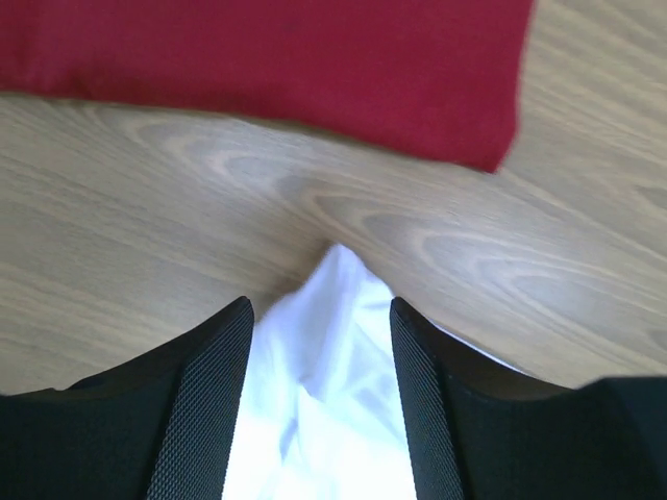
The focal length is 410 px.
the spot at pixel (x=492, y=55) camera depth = 194mm
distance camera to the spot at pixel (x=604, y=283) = 236mm
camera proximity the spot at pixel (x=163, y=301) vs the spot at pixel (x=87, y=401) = The spot at pixel (x=87, y=401)
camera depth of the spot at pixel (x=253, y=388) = 211mm
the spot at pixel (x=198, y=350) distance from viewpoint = 95mm
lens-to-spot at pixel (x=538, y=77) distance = 216mm
